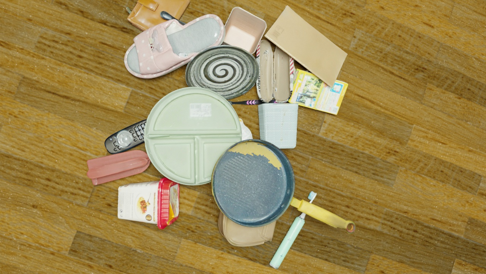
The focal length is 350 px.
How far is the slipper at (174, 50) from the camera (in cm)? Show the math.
Opposite edges: (124, 66), (221, 21)
Real size across the view ≈ 25.0 cm
Size in the image = sqrt((221 - 124)^2 + (66 - 21)^2) = 107 px
Distance = focal length * real size / size in the image = 350 * 25.0 / 107 = 81.8 cm
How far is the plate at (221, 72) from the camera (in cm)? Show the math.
Opposite edges: (185, 73), (258, 73)
Real size across the view ≈ 17.8 cm
Size in the image = 258 - 185 = 73 px
Distance = focal length * real size / size in the image = 350 * 17.8 / 73 = 85.3 cm
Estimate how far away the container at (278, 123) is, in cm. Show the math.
Opposite edges: (280, 103), (280, 148)
Real size across the view ≈ 11.5 cm
Size in the image = 148 - 103 = 45 px
Distance = focal length * real size / size in the image = 350 * 11.5 / 45 = 89.4 cm
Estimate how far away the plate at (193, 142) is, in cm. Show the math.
Opposite edges: (144, 137), (242, 137)
Real size across the view ≈ 22.5 cm
Size in the image = 242 - 144 = 98 px
Distance = focal length * real size / size in the image = 350 * 22.5 / 98 = 80.4 cm
